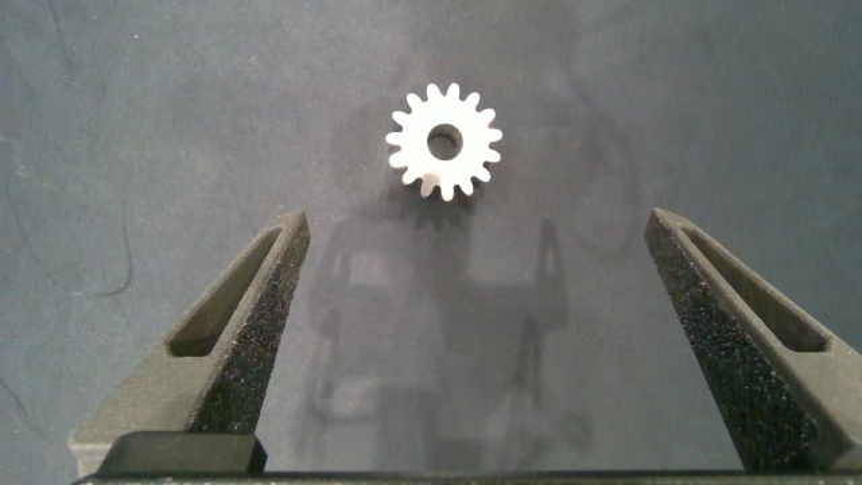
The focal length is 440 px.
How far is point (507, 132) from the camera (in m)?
0.220
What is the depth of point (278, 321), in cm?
10.5
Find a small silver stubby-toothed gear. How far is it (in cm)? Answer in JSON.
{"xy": [445, 116], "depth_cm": 18.8}
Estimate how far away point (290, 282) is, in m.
0.114
